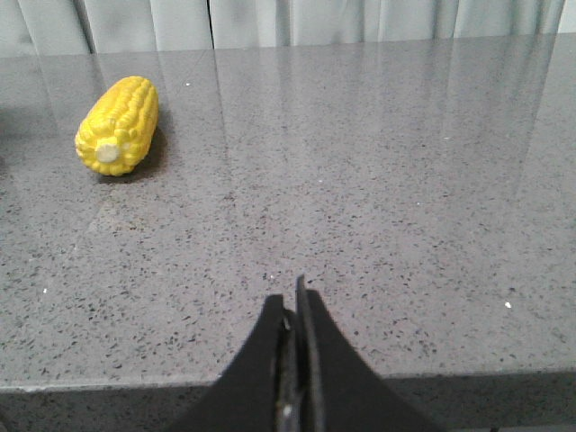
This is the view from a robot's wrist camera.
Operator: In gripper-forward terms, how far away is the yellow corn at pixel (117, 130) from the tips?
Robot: 8.2 in
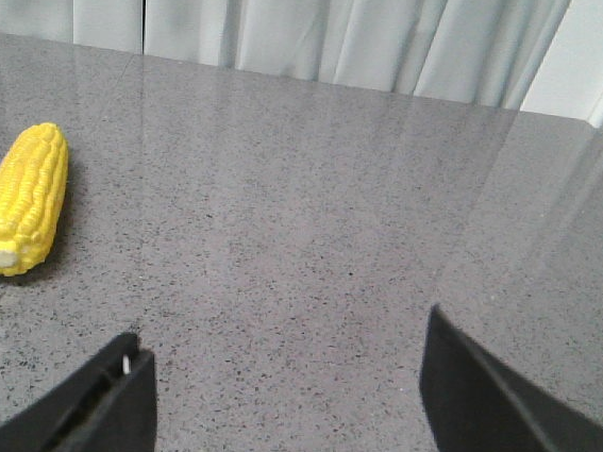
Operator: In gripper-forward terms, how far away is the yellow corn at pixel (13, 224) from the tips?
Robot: 7.9 in
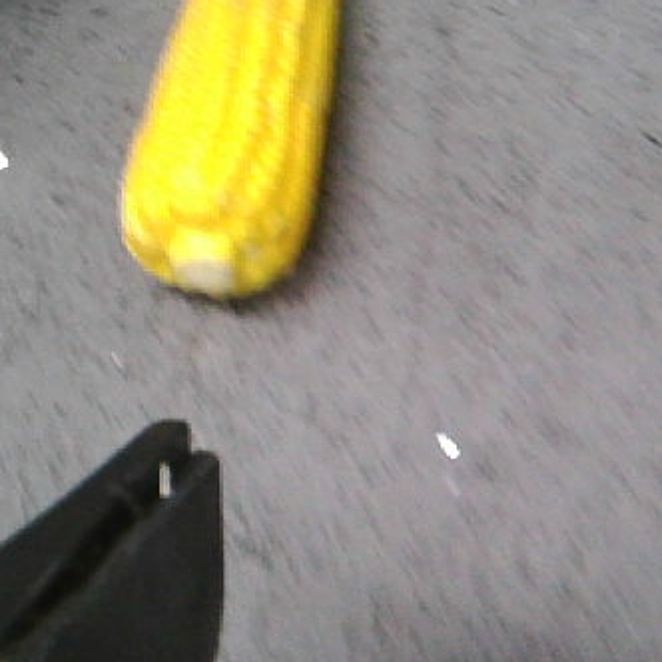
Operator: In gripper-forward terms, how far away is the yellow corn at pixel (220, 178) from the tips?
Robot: 5.6 in
